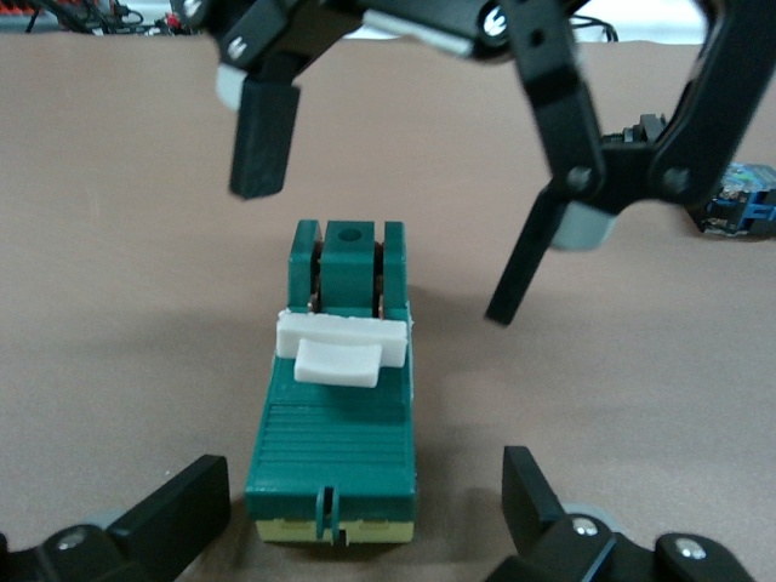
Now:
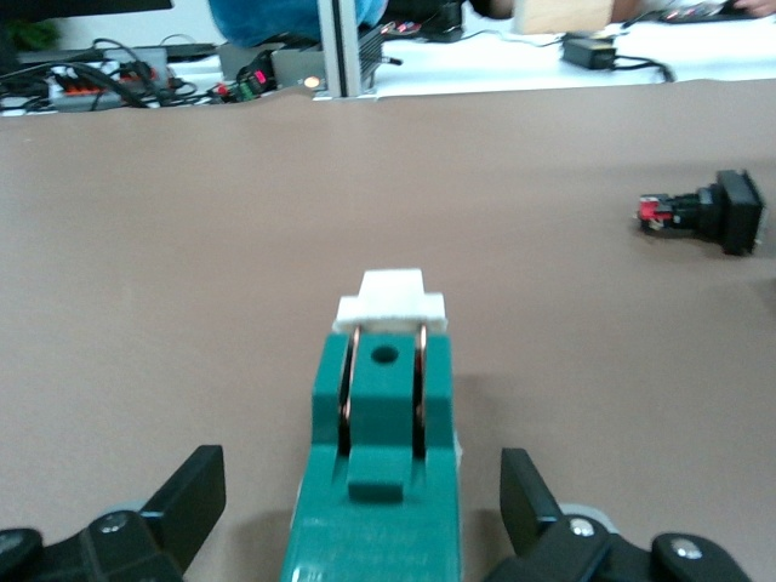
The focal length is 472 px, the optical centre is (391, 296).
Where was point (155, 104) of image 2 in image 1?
[99, 31]
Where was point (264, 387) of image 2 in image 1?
[237, 283]
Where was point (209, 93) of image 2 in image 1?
[157, 24]
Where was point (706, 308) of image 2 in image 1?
[621, 227]
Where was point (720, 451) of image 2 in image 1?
[618, 328]
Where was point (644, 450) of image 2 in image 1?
[560, 327]
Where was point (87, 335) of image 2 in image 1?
[60, 241]
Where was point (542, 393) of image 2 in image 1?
[481, 288]
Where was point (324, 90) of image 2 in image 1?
hidden
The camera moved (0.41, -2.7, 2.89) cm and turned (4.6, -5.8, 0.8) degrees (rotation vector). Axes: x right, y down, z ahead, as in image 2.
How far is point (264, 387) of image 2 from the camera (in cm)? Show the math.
Match in image 1: (237, 283)
Lens distortion: small
With the camera's turn undone = (237, 283) rotated by (-4.6, 5.8, -0.8) degrees = (288, 323)
Disparity in y = 323 − 387 = -64 px
Pixels from centre = 323 − 296 = 27 px
Depth = (focal length × move down − pixels from centre × move ahead) ÷ disparity = (472 × (-2.7) − 27 × 2.89) ÷ (-64) = (-1274.4 − 78.03) ÷ (-64) = -1352.43 ÷ (-64) = 21.1 cm
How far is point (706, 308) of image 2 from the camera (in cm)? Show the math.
Match in image 1: (621, 227)
Lens distortion: small
With the camera's turn undone = (621, 227) rotated by (-4.6, 5.8, -0.8) degrees = (680, 259)
Disparity in y = 259 − 308 = -49 px
Pixels from centre = 259 − 296 = -37 px
Depth = (focal length × move down − pixels from centre × move ahead) ÷ disparity = (472 × (-2.7) − (-37) × 2.89) ÷ (-49) = (-1274.4 − (-106.93)) ÷ (-49) = -1167.47 ÷ (-49) = 23.8 cm
